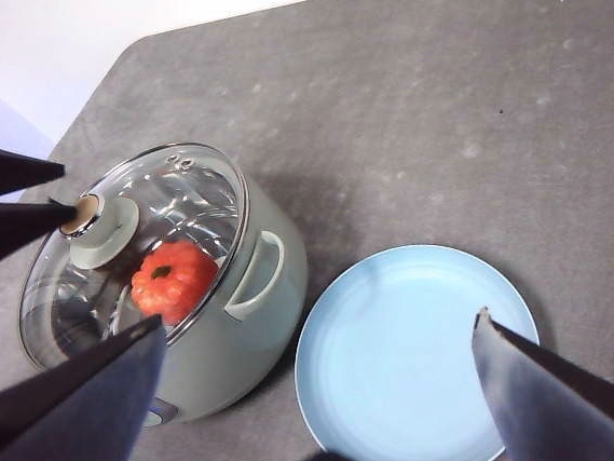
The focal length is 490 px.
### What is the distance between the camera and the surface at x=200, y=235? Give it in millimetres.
543

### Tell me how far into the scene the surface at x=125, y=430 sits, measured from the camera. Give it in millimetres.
107

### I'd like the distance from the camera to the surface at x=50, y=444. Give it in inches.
3.2

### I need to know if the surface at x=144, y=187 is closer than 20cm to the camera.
No.

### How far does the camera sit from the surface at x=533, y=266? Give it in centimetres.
40.7

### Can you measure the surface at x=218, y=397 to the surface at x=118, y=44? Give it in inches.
35.9

